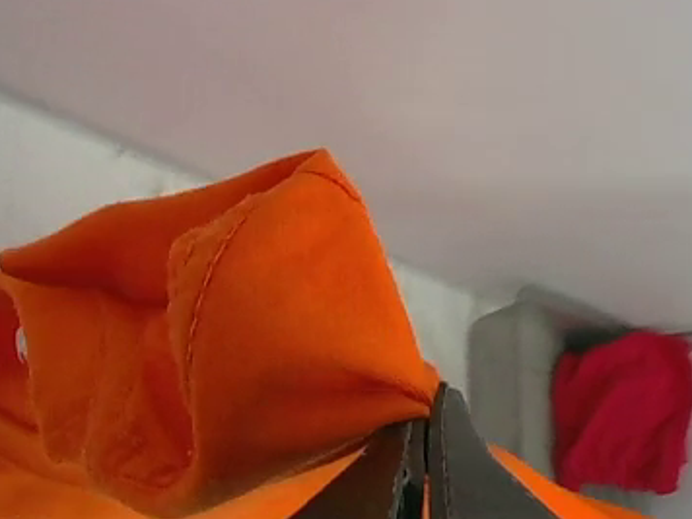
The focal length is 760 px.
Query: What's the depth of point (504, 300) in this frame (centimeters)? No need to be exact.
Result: 88 centimeters.
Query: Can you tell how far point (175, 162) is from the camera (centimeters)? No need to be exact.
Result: 61 centimeters.
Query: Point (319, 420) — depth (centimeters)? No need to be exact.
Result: 13 centimeters.
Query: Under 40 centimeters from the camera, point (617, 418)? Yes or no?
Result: No.
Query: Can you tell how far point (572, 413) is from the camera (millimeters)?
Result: 930 millimeters.
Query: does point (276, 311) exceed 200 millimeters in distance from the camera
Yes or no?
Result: No.
